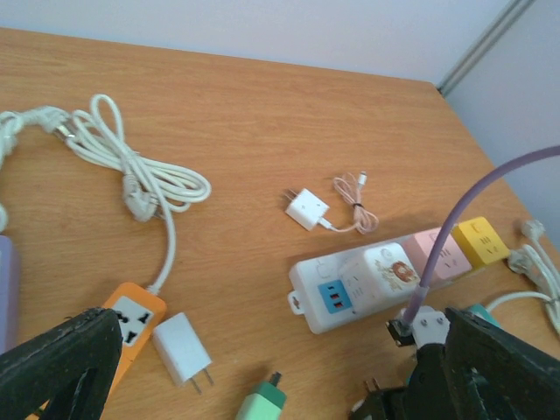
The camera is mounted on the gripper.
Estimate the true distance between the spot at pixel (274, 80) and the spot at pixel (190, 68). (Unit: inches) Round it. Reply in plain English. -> roughly 6 inches
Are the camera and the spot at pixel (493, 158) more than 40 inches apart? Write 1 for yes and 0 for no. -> 0
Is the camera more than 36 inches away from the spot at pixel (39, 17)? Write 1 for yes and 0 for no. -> 0
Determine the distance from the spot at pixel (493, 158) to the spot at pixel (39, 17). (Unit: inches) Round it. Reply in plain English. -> That's roughly 35 inches.
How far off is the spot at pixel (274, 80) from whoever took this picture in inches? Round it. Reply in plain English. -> Maybe 24 inches.
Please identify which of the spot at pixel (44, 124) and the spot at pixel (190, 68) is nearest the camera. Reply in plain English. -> The spot at pixel (44, 124) is closer to the camera.
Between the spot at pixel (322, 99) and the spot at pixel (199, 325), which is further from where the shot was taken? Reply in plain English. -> That would be the spot at pixel (322, 99).
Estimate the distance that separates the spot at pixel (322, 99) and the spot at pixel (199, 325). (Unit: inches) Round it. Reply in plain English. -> I'd say 18 inches.
